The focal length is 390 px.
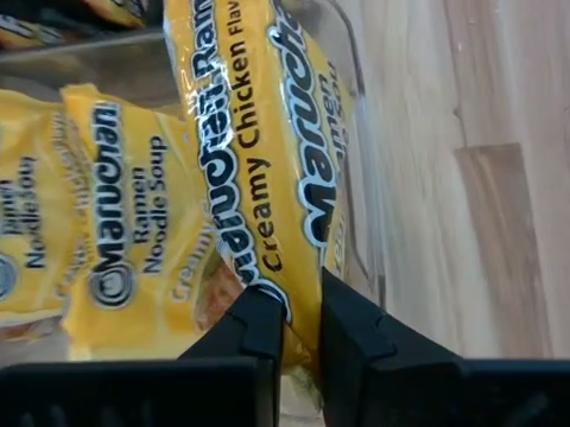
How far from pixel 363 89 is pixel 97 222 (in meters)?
0.18

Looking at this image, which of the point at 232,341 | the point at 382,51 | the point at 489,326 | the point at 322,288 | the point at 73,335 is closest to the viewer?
the point at 232,341

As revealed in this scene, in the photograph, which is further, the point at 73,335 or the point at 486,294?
the point at 486,294

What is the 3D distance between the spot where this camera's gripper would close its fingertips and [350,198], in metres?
0.15

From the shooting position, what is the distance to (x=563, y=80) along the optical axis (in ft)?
0.82

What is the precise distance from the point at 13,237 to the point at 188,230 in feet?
0.27

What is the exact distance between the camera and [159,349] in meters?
0.18

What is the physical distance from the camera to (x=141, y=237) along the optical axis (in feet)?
0.58

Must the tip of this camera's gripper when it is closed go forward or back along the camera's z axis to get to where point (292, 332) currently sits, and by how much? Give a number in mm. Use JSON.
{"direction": "back", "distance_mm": 27}

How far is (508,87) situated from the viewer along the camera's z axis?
0.827ft

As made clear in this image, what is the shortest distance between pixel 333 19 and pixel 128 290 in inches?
8.69

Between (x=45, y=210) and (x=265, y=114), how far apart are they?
0.508 feet

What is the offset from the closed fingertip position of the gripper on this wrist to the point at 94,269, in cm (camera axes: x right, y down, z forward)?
(-8.7, 0.5, 5.5)

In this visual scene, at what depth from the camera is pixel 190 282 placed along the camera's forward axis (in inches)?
7.41

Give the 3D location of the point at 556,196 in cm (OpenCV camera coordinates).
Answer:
(16.2, -1.0, 24.0)

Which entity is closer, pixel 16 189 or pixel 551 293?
pixel 16 189

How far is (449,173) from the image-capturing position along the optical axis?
24.7 cm

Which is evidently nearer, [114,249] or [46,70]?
[114,249]

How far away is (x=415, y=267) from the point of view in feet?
0.79

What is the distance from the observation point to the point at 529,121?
0.25 m

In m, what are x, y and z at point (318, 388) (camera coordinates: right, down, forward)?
(0.007, 0.038, 0.083)

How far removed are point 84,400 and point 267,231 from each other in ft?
0.18

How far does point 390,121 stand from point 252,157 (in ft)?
0.62

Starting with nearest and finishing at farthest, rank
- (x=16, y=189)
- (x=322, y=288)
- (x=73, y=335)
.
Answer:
(x=322, y=288), (x=73, y=335), (x=16, y=189)

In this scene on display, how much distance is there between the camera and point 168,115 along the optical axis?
193 mm

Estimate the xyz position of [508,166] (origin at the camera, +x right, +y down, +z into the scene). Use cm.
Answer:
(13.7, -2.9, 24.5)

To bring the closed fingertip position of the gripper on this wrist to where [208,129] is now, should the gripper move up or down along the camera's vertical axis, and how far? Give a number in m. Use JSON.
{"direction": "up", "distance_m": 0.041}
